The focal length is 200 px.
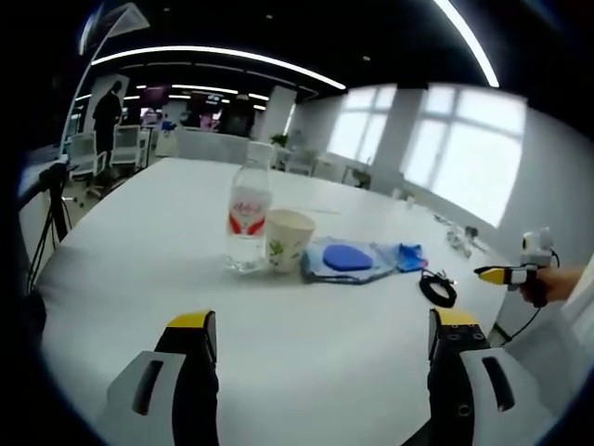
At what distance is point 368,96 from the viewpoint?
10.968 feet

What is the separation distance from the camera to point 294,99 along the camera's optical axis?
4911 mm

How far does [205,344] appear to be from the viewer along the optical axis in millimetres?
70

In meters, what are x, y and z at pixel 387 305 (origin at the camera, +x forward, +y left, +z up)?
(0.291, -0.114, -0.123)

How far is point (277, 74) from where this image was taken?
12.595 feet

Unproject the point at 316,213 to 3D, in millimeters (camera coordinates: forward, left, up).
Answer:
(605, 2, 49)

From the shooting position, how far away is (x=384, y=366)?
0.591ft

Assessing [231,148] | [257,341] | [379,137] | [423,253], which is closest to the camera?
[257,341]

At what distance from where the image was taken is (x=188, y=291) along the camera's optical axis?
197mm

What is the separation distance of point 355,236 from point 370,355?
1.171 feet

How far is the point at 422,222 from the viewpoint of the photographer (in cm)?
101.1

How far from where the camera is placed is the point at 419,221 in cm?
101.9

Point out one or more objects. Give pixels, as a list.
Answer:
- water bottle [246,216]
- white tabletop [139,242]

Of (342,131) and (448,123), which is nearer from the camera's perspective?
(448,123)

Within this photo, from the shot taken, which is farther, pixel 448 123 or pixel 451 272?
pixel 448 123

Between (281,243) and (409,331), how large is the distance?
0.229 metres

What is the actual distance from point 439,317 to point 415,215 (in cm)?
121.4

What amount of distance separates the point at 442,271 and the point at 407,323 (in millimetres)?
304
